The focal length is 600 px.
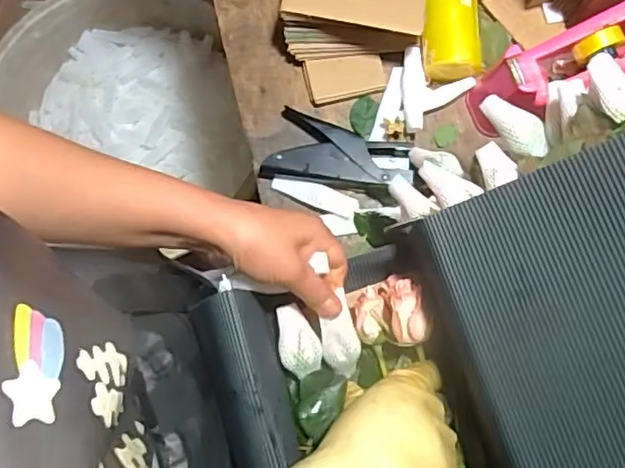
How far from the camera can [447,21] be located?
1.924ft

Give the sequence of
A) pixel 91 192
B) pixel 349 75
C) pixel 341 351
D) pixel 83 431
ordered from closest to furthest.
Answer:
pixel 83 431 → pixel 91 192 → pixel 341 351 → pixel 349 75

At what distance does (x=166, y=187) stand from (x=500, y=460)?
1.080ft

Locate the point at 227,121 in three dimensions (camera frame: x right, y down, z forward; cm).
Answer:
(-16.9, -23.6, 123.0)

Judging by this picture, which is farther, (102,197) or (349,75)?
(349,75)

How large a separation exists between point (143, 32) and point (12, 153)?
0.932 m

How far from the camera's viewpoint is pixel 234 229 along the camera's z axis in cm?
45.2

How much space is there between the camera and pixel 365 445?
0.414 metres

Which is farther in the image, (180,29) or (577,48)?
(180,29)

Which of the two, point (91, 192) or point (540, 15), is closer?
point (91, 192)

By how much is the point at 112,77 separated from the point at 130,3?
0.164 metres

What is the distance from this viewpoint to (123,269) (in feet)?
1.567

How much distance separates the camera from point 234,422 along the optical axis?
0.444 meters

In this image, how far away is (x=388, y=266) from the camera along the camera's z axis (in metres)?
0.548

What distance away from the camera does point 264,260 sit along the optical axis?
46.0 cm

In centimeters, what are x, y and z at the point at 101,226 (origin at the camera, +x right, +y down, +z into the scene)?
(-14.8, -0.8, 44.4)

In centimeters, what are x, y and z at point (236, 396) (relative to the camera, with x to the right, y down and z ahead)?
(-5.1, 11.2, 43.9)

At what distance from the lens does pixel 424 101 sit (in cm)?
61.9

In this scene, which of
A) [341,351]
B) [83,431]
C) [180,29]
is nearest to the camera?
[83,431]

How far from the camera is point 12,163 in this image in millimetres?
416

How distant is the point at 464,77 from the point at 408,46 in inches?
2.67

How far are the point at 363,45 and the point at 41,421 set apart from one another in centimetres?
48.0

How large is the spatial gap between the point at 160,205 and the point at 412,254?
228mm
